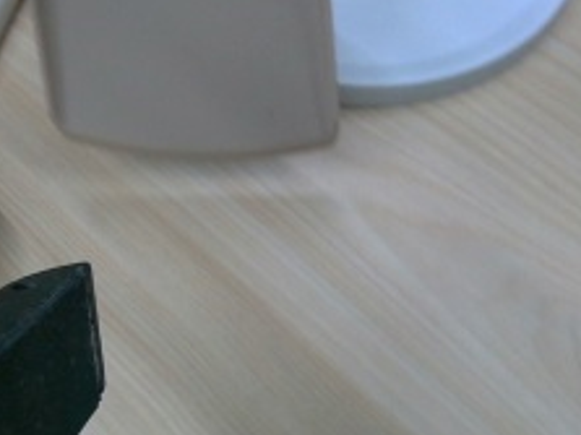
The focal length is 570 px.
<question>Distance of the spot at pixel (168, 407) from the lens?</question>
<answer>0.186 metres</answer>
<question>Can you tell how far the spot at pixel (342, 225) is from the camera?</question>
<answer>0.213 metres</answer>
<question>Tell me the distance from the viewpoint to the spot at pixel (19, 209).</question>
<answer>0.222 metres</answer>
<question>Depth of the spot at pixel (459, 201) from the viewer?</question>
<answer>0.216 metres</answer>
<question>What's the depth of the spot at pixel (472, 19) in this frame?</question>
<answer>0.243 metres</answer>
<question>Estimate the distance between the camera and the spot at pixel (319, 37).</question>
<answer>0.212 metres</answer>
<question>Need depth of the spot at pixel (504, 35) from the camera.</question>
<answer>0.238 metres</answer>
